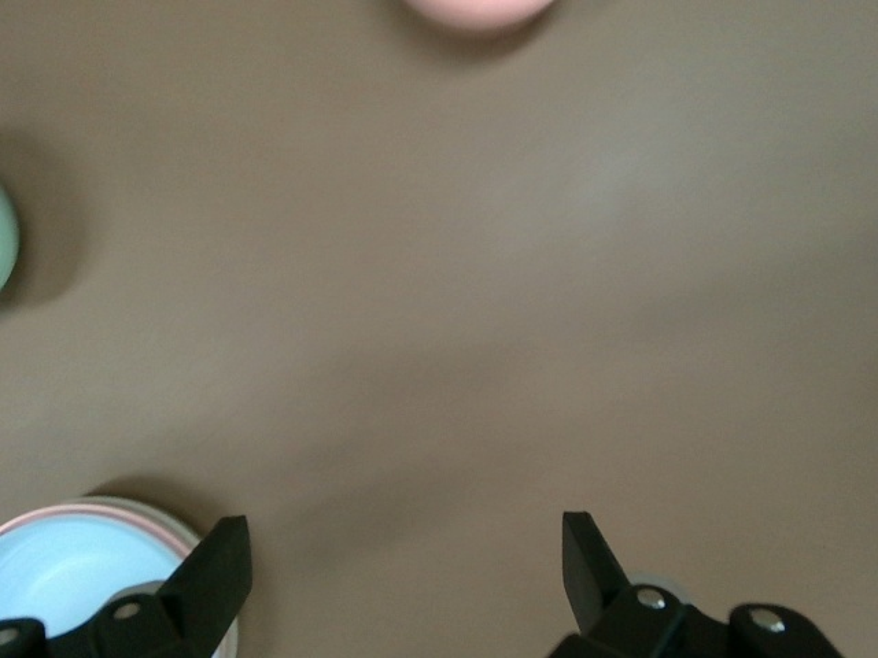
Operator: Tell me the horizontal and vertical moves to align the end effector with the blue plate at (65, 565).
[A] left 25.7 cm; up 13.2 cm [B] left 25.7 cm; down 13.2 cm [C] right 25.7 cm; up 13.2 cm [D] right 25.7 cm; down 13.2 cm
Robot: B
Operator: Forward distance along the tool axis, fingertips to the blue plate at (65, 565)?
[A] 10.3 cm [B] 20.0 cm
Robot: B
